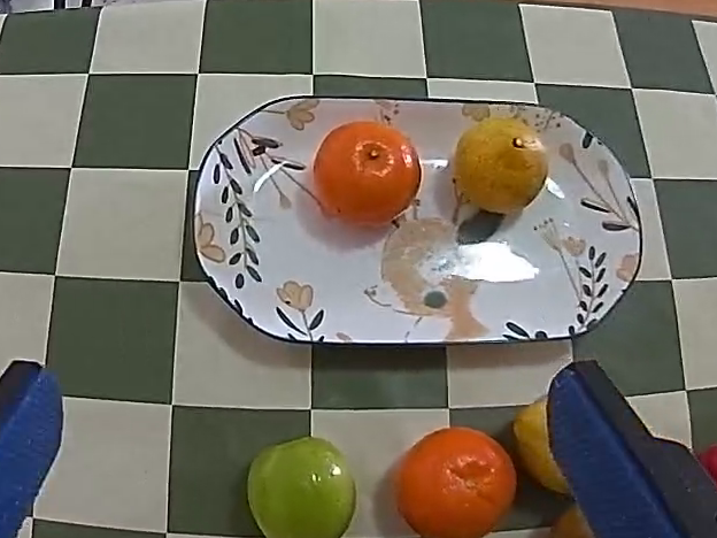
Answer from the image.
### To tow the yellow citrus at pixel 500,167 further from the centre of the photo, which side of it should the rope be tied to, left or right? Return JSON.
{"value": "right"}

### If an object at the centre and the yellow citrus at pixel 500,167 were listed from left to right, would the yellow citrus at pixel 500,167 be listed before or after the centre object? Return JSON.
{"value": "after"}

